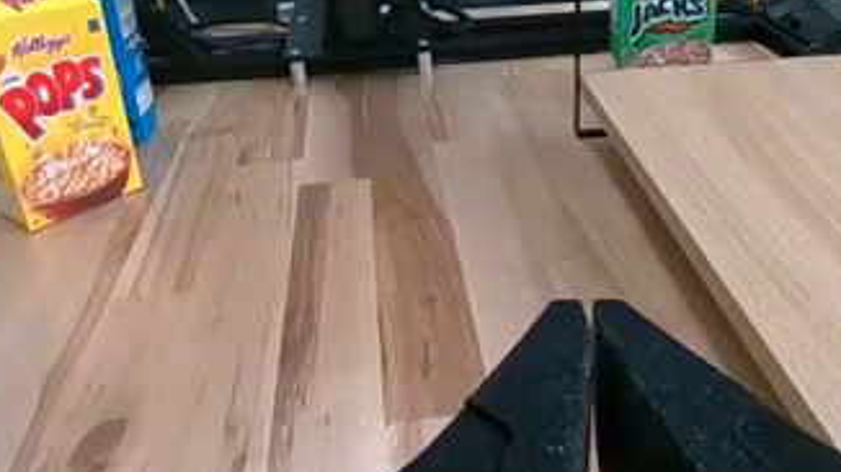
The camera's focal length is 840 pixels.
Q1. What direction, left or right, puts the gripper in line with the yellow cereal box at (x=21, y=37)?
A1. Left.

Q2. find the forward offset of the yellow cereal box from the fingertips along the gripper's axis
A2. Roughly 35.0 cm.

